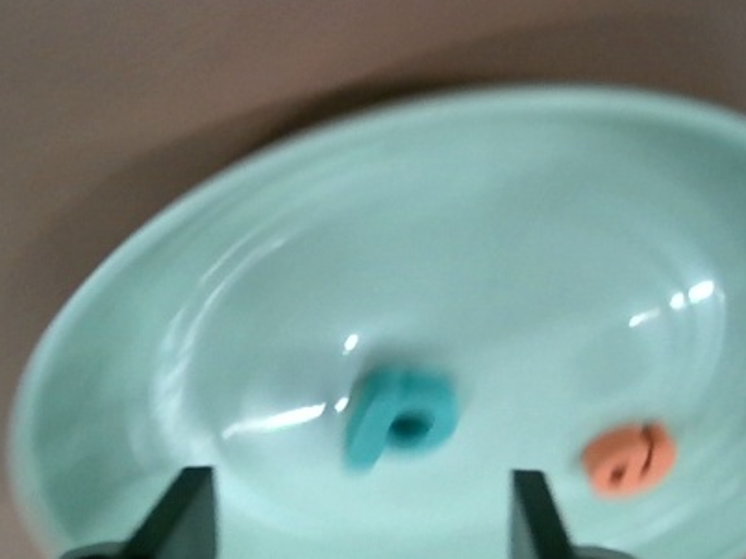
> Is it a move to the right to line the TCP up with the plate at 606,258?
Yes.
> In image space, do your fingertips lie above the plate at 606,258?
No.
